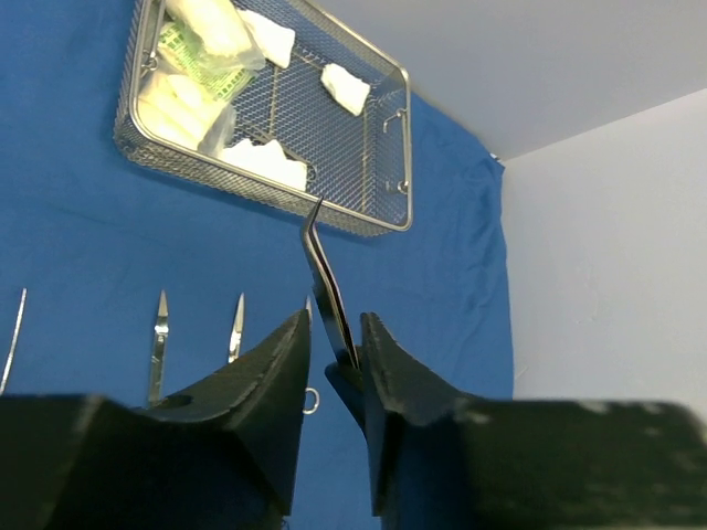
camera depth of point (401,353) (cm)	10.3
camera depth of point (355,235) (cm)	58.8
camera depth of point (503,92) (cm)	73.9
camera depth of point (293,437) (cm)	10.5
camera depth of point (440,337) (cm)	67.6
camera depth of point (307,187) (cm)	53.9
